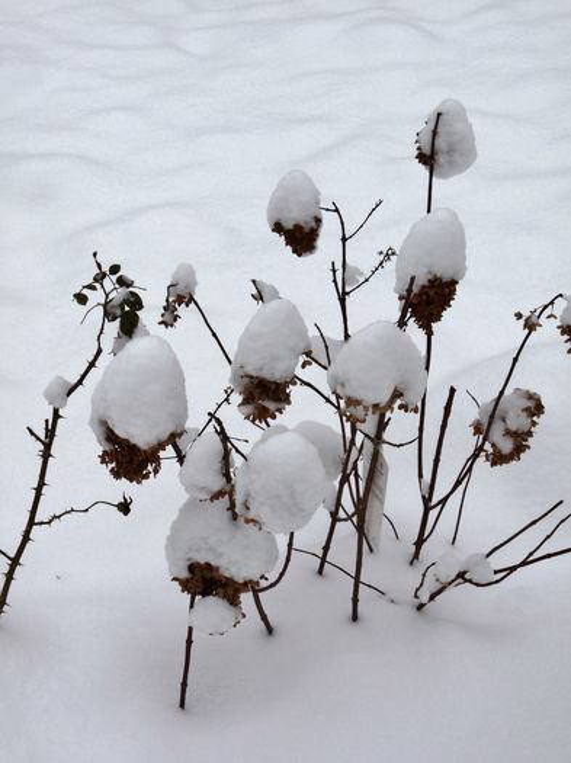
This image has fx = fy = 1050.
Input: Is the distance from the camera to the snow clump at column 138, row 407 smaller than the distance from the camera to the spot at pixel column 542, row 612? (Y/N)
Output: Y
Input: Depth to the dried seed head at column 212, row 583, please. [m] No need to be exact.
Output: Approximately 1.31 metres
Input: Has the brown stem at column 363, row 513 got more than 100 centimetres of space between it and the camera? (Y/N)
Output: Y
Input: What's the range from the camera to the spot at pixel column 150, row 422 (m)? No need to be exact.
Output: Approximately 1.14 metres
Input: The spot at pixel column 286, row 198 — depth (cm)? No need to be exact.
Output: Approximately 142 centimetres
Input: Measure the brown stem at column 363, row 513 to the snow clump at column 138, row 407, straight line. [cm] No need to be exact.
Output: Approximately 46 centimetres
